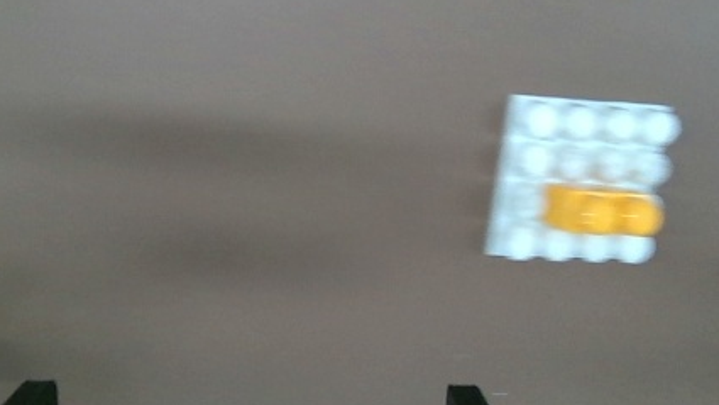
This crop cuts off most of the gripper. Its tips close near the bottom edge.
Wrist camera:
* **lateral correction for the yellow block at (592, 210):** Right.
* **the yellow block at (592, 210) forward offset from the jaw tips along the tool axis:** 32.4 centimeters.
